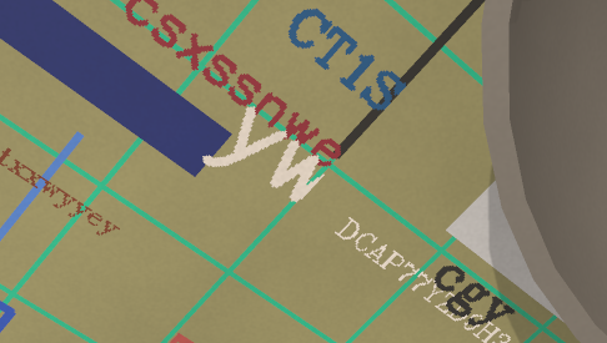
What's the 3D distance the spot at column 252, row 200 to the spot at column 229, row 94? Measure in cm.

2

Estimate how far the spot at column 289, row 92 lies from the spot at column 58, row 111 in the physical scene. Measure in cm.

4

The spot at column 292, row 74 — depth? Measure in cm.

12

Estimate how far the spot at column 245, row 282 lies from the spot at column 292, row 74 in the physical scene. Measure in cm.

4

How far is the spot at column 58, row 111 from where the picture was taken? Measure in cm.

12

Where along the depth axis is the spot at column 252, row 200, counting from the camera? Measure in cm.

13

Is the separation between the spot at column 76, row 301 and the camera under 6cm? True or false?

False.

